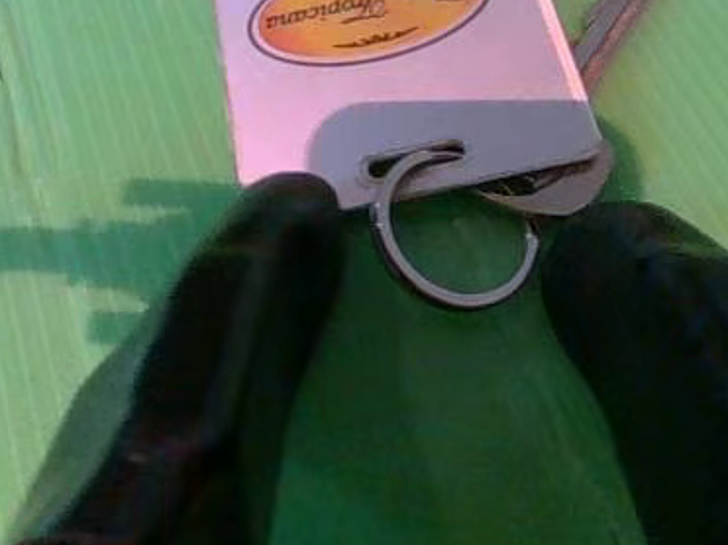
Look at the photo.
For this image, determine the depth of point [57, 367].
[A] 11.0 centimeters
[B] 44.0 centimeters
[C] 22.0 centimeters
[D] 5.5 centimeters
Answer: [A]
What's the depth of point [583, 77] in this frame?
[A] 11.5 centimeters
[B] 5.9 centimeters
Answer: [A]
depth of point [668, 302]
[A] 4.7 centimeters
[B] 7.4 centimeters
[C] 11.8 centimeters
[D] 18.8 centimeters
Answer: [B]
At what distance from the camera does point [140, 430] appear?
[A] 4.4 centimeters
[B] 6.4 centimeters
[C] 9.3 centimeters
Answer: [B]
